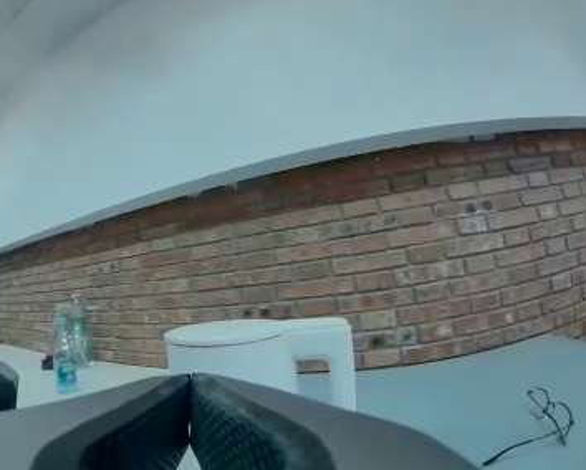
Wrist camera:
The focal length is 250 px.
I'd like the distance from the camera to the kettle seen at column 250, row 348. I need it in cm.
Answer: 20.3 centimetres.
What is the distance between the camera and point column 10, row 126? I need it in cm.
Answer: 113.0 centimetres.
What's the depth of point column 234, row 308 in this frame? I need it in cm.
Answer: 82.1 centimetres.
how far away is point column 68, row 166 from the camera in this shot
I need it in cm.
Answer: 90.1 centimetres.
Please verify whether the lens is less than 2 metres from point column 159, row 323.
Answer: Yes.
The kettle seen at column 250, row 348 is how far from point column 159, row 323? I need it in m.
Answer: 0.819 metres.
